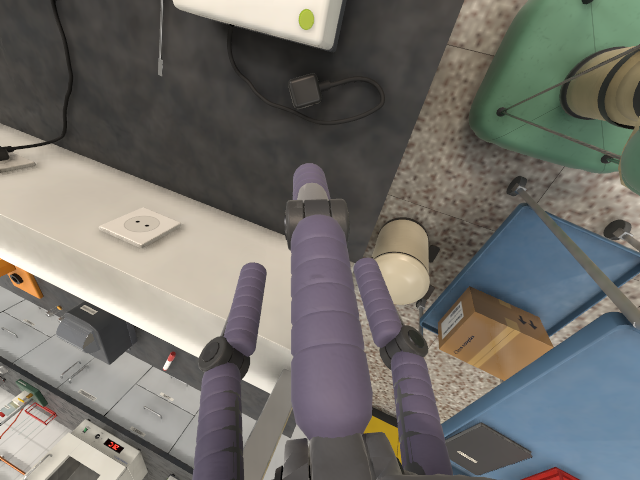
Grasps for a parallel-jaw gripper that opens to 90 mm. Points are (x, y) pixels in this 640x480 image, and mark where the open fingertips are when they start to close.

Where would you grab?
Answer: [[304, 127], [321, 66]]

